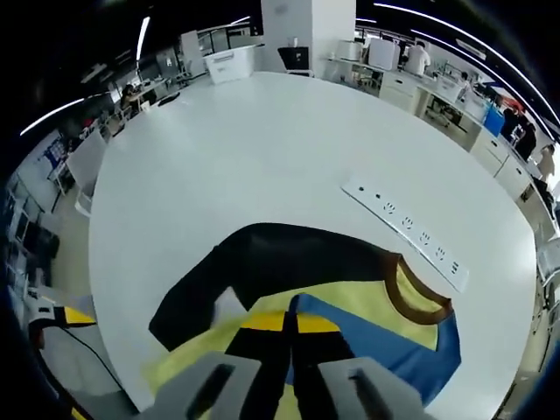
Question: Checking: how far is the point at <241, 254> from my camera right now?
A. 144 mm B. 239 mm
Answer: B.

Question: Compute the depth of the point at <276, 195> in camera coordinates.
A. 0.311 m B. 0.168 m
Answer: A.

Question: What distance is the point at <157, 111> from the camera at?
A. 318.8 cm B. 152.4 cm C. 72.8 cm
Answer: C.

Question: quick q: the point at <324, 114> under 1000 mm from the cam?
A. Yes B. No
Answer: A.

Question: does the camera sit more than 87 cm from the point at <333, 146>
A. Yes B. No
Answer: B.

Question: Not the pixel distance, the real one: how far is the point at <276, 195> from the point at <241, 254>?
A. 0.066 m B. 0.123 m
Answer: B.

